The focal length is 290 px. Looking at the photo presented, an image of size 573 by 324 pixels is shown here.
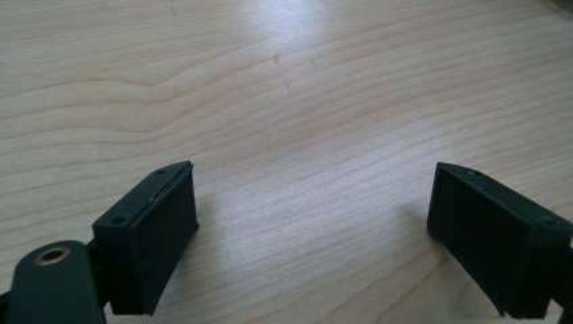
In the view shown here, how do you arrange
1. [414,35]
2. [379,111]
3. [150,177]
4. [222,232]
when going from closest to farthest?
1. [150,177]
2. [222,232]
3. [379,111]
4. [414,35]

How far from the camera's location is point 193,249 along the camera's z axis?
9.8 centimetres

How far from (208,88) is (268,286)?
86mm

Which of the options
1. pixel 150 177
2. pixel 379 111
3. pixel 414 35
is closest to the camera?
pixel 150 177

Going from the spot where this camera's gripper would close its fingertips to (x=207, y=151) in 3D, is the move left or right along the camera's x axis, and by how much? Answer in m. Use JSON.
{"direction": "left", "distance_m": 0.041}

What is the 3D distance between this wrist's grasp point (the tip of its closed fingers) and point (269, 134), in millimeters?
26

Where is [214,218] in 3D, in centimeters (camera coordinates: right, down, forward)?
(-2.5, 2.0, 10.3)

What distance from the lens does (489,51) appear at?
14.1cm

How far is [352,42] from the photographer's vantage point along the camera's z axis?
0.470 ft

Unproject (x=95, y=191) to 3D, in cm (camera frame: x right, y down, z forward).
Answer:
(-7.0, 1.1, 10.7)

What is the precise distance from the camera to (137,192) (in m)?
0.073

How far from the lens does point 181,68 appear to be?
0.444 feet

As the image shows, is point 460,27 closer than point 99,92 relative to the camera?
No

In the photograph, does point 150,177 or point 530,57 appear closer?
point 150,177

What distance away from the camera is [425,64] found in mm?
137

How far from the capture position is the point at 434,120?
0.402 feet

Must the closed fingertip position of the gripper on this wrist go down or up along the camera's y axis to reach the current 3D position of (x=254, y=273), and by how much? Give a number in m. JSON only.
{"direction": "down", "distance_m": 0.029}

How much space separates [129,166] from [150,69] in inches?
1.98

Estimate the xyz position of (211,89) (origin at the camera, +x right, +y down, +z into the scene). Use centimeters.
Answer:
(-3.3, -3.2, 12.9)

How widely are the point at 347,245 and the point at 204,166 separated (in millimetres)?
60

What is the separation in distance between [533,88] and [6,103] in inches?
9.12

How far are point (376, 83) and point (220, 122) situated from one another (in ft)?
0.233

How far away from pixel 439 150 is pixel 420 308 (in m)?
0.059

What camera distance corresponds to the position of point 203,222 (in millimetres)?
103

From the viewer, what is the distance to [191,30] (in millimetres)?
147

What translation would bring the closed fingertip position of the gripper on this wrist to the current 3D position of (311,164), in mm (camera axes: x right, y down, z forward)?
(0, -7, 0)

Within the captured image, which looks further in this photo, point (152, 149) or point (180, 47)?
point (180, 47)
